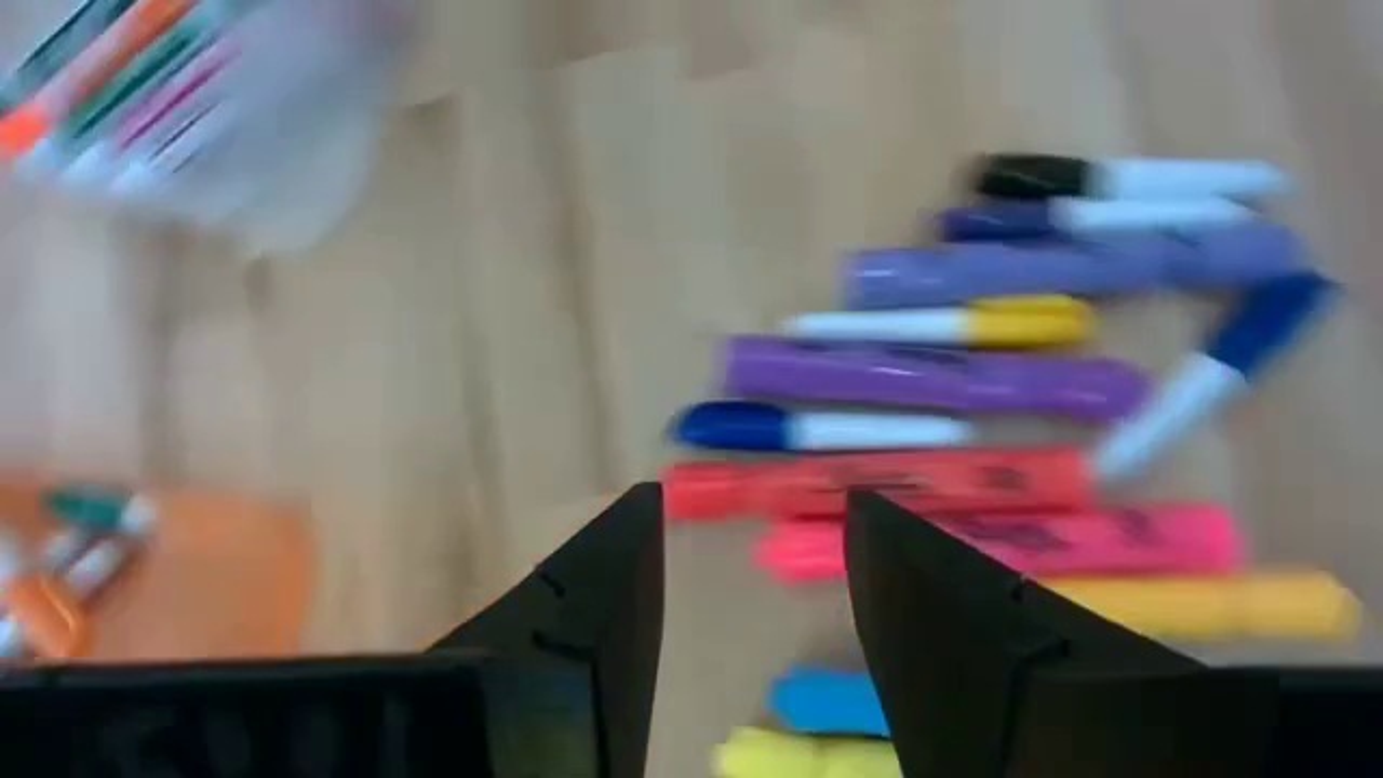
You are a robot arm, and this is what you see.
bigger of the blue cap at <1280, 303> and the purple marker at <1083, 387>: The purple marker.
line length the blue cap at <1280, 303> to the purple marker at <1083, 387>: 0.063m.
